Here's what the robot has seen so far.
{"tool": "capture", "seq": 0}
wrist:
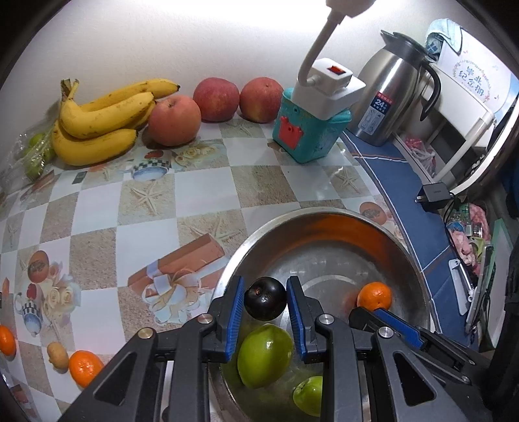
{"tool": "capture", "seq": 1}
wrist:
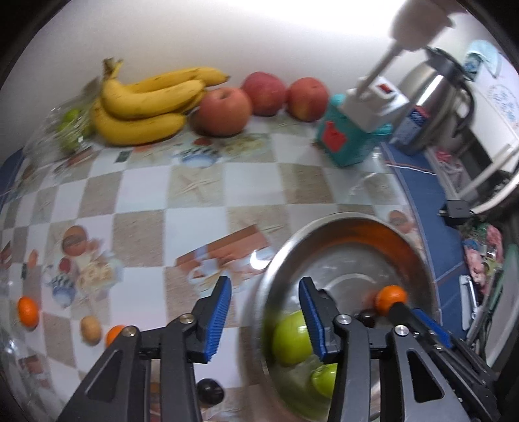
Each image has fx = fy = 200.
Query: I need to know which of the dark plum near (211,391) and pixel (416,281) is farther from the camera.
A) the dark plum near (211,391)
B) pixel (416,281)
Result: B
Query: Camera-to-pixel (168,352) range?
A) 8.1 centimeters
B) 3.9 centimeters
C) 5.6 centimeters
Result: C
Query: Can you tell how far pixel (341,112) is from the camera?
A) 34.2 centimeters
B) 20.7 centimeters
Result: B
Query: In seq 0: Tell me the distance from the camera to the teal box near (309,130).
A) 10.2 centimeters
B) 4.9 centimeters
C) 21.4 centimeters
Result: C
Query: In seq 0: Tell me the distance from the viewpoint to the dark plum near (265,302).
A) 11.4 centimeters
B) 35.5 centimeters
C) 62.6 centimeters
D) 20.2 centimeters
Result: A
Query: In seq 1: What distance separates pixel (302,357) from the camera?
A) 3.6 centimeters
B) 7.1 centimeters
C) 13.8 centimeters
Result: C
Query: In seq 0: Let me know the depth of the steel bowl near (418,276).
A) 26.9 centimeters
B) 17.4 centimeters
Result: B
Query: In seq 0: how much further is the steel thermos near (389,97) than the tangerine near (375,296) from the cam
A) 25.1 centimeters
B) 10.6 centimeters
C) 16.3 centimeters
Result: B
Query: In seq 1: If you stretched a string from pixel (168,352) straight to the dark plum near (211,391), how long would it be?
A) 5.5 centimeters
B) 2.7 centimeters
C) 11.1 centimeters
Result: C
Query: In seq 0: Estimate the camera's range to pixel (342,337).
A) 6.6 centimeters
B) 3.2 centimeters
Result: A
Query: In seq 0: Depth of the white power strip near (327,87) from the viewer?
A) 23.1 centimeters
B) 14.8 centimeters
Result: B
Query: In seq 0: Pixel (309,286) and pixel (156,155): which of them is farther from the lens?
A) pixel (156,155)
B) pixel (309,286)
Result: A
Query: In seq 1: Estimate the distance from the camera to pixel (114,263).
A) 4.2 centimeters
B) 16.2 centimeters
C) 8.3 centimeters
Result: B
